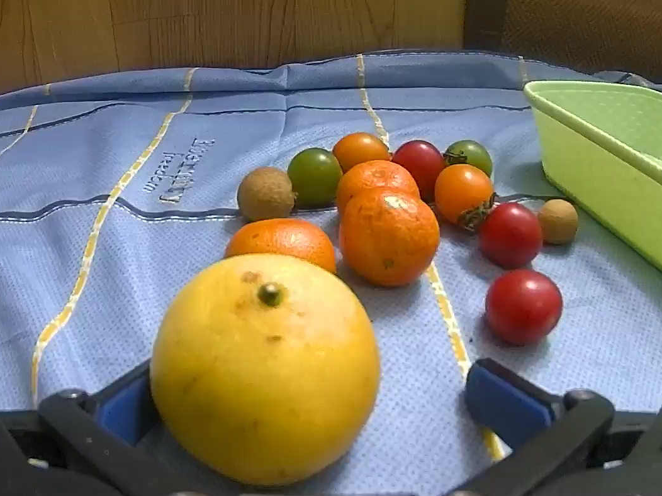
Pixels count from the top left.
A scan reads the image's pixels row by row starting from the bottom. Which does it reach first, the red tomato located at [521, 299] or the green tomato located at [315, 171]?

the red tomato

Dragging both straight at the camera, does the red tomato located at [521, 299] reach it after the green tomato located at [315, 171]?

no

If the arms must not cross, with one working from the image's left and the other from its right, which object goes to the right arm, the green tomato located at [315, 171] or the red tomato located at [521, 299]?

the red tomato

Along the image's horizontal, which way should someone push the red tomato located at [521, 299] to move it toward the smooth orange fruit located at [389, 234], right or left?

left

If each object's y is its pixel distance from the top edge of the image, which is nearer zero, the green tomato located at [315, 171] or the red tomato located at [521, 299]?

the green tomato

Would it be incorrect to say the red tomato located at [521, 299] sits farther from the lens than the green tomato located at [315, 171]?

yes

